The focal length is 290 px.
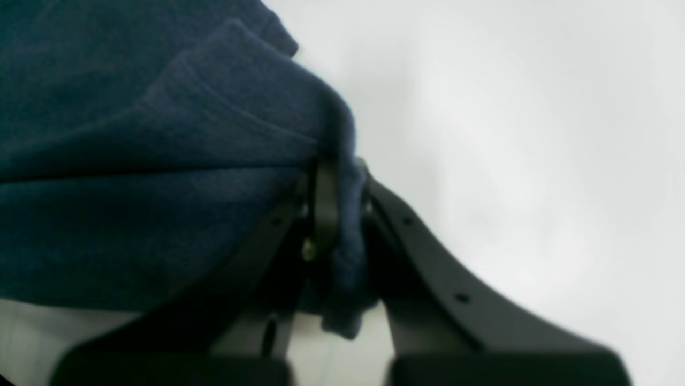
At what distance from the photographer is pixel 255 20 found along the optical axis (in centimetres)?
13.5

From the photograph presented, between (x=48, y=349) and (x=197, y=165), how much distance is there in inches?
5.33

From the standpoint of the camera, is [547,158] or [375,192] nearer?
[375,192]

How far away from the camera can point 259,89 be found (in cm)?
12.1

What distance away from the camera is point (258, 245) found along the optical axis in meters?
0.075

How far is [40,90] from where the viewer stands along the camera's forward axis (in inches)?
4.88

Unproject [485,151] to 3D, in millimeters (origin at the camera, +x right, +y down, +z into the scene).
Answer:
(76, -22, 156)

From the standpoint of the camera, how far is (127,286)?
124mm

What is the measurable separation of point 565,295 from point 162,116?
0.210 metres

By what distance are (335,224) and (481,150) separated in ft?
0.341

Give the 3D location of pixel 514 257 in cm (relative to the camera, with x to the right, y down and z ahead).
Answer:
(9.1, 3.4, 15.4)

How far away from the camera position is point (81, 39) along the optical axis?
0.126m

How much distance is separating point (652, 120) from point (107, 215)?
27.1 centimetres

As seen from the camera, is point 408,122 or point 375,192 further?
point 408,122

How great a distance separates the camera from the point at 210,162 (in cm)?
12.5

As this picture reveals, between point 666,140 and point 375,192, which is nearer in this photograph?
point 375,192

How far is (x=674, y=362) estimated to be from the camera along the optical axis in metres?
0.151

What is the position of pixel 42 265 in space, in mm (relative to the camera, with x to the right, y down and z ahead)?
(-125, 30, 120)

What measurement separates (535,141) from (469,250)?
6.8 centimetres

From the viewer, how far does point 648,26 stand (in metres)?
0.157

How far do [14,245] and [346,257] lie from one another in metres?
0.140
